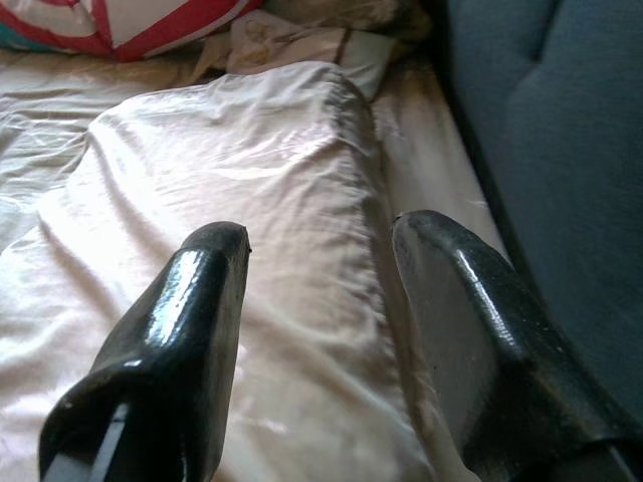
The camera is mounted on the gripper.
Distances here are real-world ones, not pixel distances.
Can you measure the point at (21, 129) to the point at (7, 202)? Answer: Around 21.3 cm
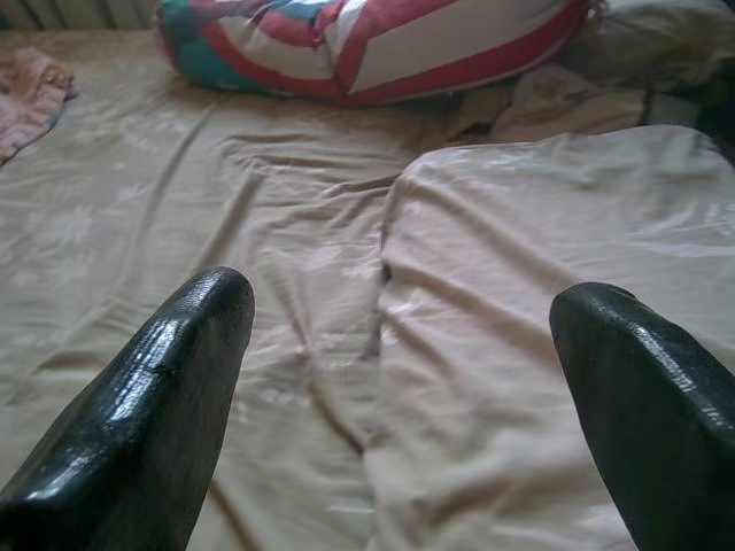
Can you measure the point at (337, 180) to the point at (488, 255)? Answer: Around 36.1 cm
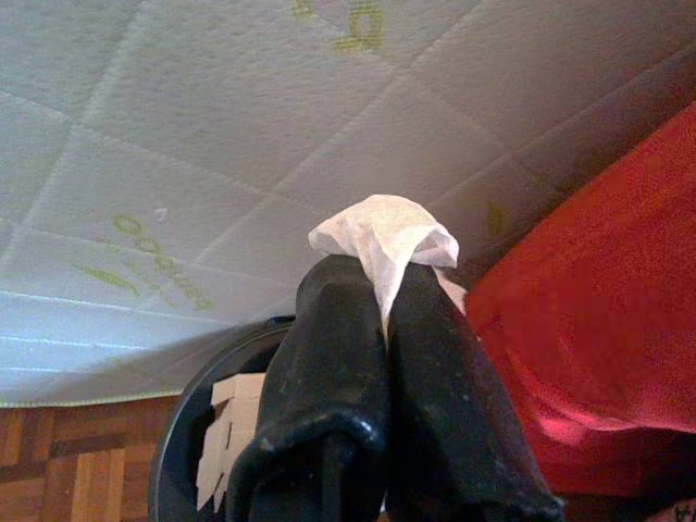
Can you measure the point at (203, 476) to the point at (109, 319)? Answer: Around 21.4 cm
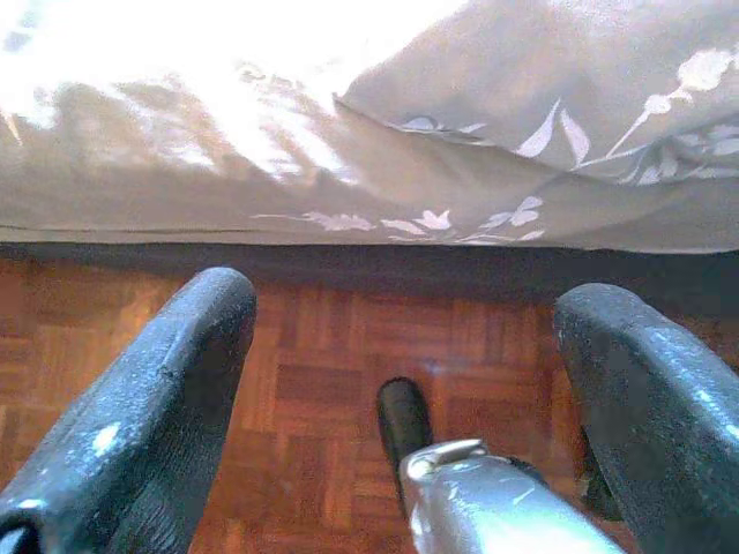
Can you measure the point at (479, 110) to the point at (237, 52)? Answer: Around 15.1 cm
